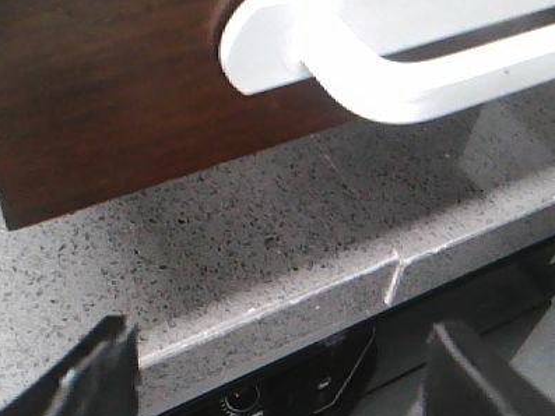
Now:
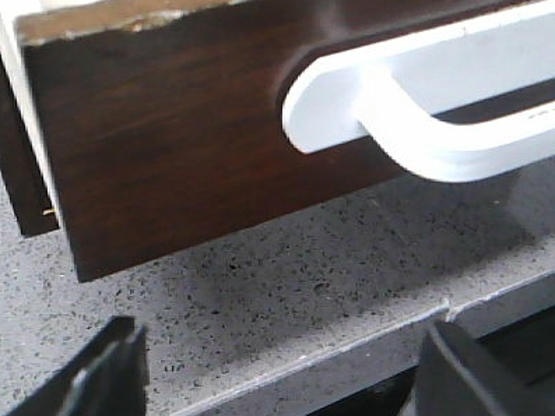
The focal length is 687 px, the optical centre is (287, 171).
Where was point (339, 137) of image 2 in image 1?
[281, 78]
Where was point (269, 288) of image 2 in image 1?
[218, 242]
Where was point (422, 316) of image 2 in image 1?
[372, 268]
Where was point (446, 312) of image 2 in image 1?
[396, 264]
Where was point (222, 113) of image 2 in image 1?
[156, 49]
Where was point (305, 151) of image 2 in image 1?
[247, 92]
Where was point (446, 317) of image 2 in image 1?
[396, 269]
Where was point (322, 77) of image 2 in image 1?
[261, 12]
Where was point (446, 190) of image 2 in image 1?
[398, 144]
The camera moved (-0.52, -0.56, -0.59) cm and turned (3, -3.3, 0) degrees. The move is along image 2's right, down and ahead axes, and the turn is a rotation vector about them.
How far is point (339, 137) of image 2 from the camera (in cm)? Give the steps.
Same point in image 1: (281, 78)
Lens distortion: small
Without the rotation = (281, 78) rotated by (-3, 3.3, 0) degrees = (321, 114)
Disparity in y = 114 - 137 = -23 px
Pixels from centre = 114 - 171 = -57 px
Depth = (focal length × move down - pixels from centre × move ahead) / disparity = (687 × (-0.56) - (-57) × (-0.59)) / (-23) = (-384.72 - 33.63) / (-23) = -418.35 / (-23) = 18.2 cm
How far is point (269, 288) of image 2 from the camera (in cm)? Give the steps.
Same point in image 1: (218, 242)
Lens distortion: small
Without the rotation = (218, 242) rotated by (-3, 3.3, 0) degrees = (257, 278)
Disparity in x = 257 - 269 = -12 px
Pixels from centre = 257 - 287 = -30 px
Depth = (focal length × move right - pixels from centre × move ahead) / disparity = (687 × (-0.52) - (-30) × (-0.59)) / (-12) = (-357.24 - 17.7) / (-12) = -374.94 / (-12) = 31.2 cm
